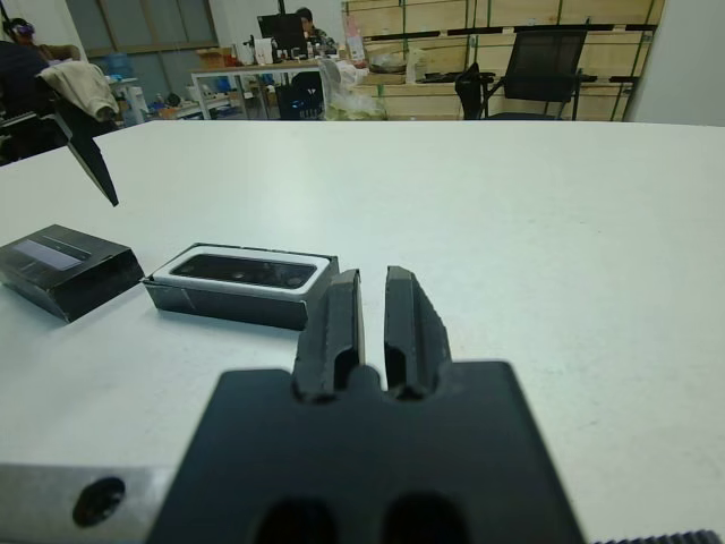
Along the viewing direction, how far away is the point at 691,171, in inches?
13.9 inches.
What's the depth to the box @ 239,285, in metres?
0.189 metres.
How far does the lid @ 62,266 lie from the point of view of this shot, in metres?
0.211 metres.
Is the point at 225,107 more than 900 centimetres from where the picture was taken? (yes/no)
No.
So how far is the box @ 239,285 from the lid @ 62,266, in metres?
0.124 metres.
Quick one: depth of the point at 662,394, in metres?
0.145 metres.
